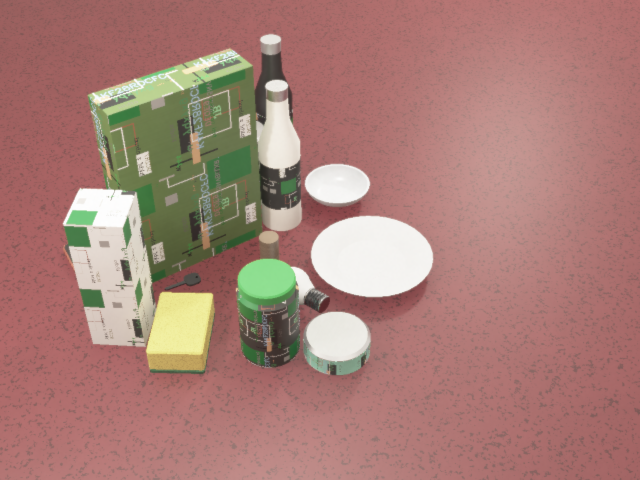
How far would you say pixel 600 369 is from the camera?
43.18 inches

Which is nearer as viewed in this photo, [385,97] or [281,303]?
[281,303]

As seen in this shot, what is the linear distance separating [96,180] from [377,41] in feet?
2.188

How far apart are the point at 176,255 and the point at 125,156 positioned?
19.4 cm

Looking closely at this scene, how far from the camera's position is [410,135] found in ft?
4.913

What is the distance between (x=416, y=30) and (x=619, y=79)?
1.365 feet

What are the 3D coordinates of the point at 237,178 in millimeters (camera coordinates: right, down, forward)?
(-114, -85, 1204)

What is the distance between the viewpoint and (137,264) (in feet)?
3.504

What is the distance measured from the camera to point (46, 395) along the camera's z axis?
106.6 centimetres

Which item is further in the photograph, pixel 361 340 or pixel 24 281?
pixel 24 281

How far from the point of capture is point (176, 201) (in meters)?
1.161

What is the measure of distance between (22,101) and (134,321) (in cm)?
67.6

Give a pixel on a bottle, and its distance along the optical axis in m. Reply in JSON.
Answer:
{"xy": [279, 163], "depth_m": 1.223}

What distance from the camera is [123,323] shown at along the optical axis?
110.0 centimetres

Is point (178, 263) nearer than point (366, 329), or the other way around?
point (366, 329)

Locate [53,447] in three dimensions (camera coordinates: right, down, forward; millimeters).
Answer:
(-308, 240, 1008)

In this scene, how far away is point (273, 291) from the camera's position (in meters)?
1.024

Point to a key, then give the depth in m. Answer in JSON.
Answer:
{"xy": [188, 281], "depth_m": 1.215}

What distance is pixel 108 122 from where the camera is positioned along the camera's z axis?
3.387 feet
